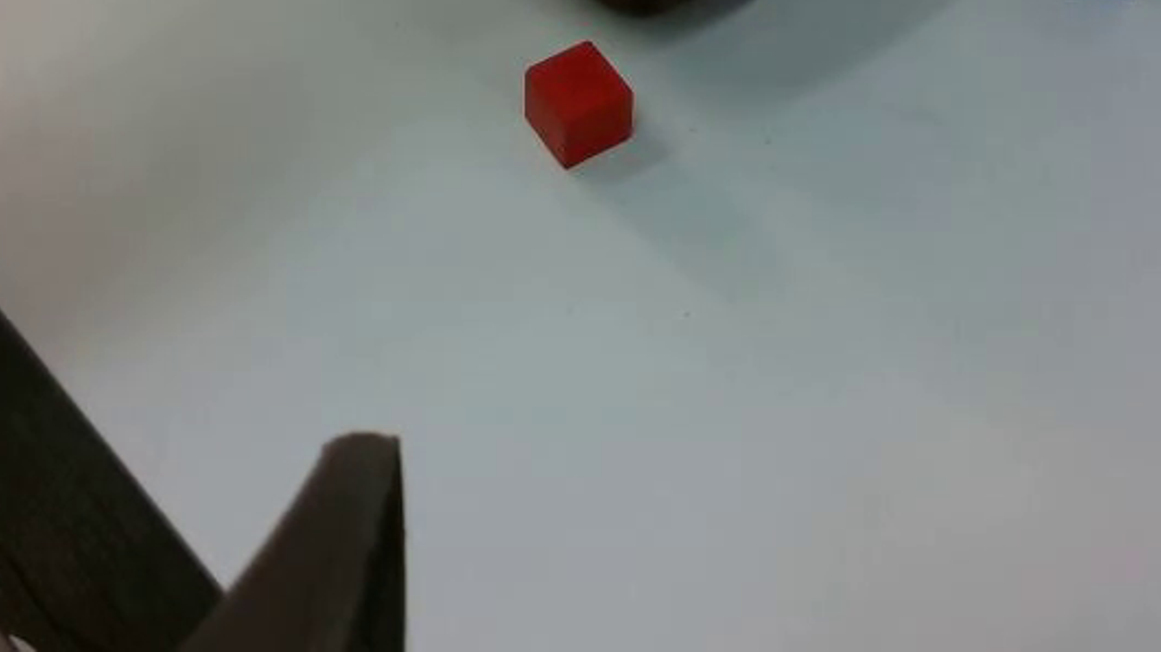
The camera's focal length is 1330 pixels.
1. Grasp planning: width of the red block at pixel 578,101?
(A) 0.017 metres
(B) 0.057 metres
(C) 0.026 metres
(D) 0.038 metres
D
2. Depth to the red block at pixel 578,101, please.
(A) 0.469 metres
(B) 0.229 metres
(C) 0.112 metres
A
